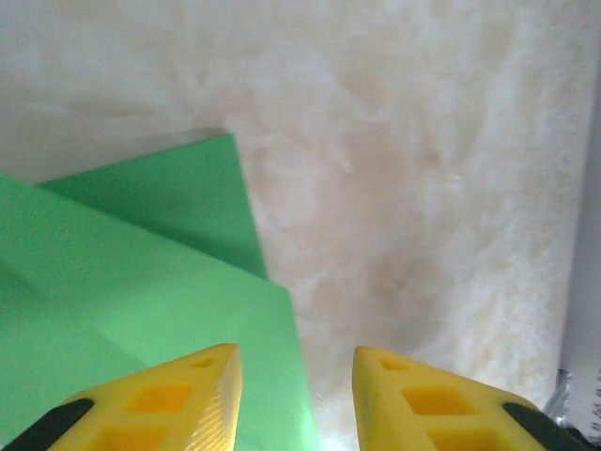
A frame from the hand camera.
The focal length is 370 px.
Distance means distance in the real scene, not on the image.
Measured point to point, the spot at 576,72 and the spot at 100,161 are 488 millimetres apart.
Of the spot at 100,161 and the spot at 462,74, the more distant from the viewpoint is the spot at 462,74.
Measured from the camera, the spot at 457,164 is 252 millimetres away.
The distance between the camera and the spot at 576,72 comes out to 397 millimetres.
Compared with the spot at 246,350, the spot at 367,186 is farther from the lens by 37 millimetres.
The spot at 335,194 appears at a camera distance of 177 millimetres.
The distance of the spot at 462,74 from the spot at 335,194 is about 139 millimetres.
